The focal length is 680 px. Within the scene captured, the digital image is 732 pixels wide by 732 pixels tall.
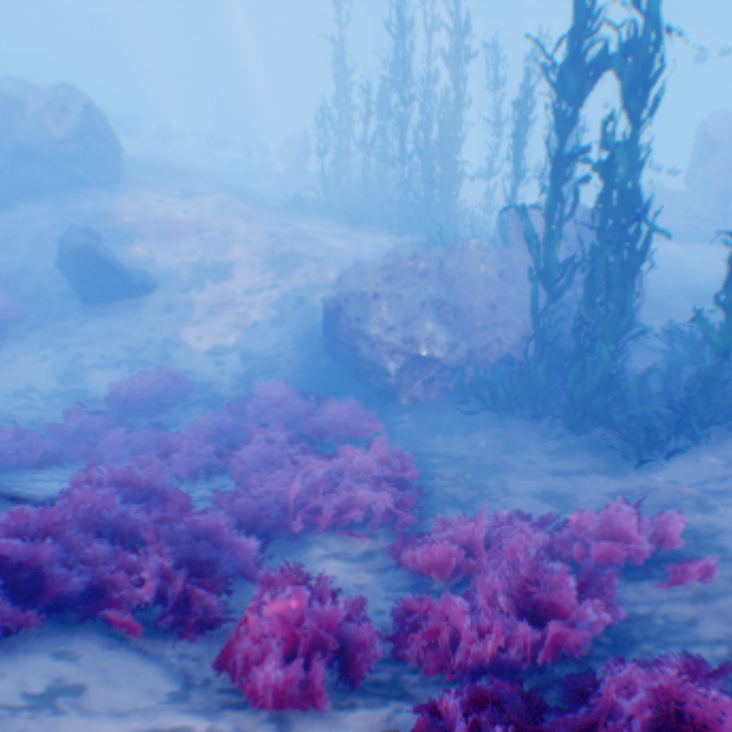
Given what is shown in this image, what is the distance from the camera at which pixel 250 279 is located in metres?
17.3

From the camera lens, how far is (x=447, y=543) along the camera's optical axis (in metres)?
6.25

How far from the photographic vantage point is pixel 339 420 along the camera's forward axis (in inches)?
422

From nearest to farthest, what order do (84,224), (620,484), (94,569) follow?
(94,569) < (620,484) < (84,224)

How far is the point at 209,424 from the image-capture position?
39.4 feet

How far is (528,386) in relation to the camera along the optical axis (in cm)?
1170

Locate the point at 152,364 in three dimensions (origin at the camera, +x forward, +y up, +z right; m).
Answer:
(15.04, -0.13, -4.31)

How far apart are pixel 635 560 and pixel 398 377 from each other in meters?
6.84

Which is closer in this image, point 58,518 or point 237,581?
point 58,518

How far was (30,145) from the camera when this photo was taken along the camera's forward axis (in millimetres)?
22151

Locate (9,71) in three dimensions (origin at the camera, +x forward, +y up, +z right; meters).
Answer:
(54.78, 19.86, -24.21)

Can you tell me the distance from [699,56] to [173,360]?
21507 millimetres

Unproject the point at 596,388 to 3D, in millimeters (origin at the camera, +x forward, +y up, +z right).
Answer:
(9714, -378, 3445)

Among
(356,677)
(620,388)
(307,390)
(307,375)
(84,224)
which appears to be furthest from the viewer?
(84,224)

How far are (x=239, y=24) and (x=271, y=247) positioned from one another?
6873 centimetres

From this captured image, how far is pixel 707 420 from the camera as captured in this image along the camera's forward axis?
892 cm

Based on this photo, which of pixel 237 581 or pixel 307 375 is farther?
pixel 307 375

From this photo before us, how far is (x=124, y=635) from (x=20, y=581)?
0.74 meters

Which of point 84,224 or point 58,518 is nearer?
point 58,518

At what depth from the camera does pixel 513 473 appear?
929 cm

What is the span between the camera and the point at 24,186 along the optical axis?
71.6ft

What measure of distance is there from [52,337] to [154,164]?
1246 centimetres

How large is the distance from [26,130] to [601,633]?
22.3 m
